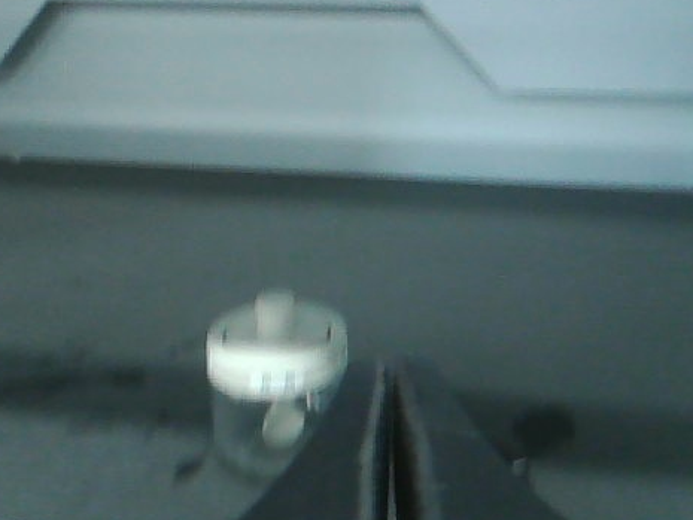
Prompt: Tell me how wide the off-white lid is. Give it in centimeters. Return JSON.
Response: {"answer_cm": 7.8}

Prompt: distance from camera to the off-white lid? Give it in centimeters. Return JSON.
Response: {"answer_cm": 40.7}

